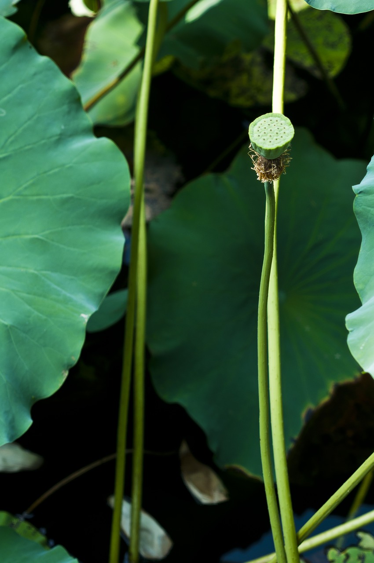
need width of the brown dried leaf located at 201,479
(in m) Tell me briefly.
To fit around the brown dried leaf located at 201,479, the fingers should spread 0.05 metres.
how long is the green foliage located at 229,293 actually, not in the image
(in m) Tell me briefly.
Taking its longest dimension, the green foliage located at 229,293 measures about 0.57 metres.
Find the depth of the brown dried leaf located at 201,479. (in m) Tell me briefly.
The brown dried leaf located at 201,479 appears at a camera distance of 1.30 metres.
